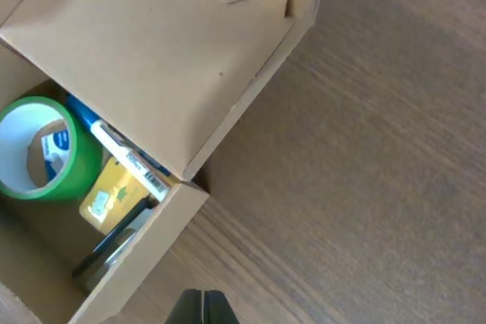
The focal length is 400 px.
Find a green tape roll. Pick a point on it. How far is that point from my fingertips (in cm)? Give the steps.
Where the fingertips would meet: at (204, 307), depth: about 9.5 cm
Green tape roll: at (33, 112), depth: about 36.2 cm
Forward = object depth - fingertip depth = 36.2 - 9.5 = 26.7 cm
Right of the fingertips: about -15.7 cm
Down from the fingertips: about -8.0 cm
Straight-line distance = sqrt(forward^2 + right^2 + down^2) = sqrt(26.7^2 + (-15.7)^2 + (-8.0)^2) = 32.0 cm
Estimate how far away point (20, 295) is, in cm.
27.0
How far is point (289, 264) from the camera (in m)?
0.33
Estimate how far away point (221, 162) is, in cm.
35.6
